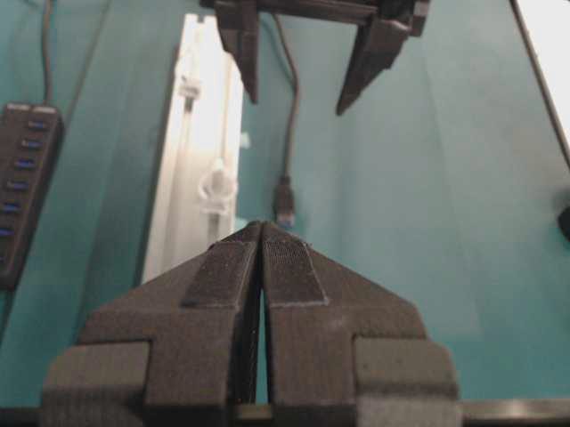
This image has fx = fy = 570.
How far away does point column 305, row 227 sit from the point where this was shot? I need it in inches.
Somewhere near 18.0 in.
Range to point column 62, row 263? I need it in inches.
It's about 16.0 in away.
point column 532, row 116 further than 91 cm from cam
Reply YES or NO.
NO
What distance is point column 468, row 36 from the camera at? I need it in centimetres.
Close to 64.2 cm.
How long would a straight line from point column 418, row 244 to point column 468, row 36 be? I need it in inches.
~12.1 in
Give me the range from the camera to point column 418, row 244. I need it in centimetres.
Roughly 46.2 cm from the viewpoint.
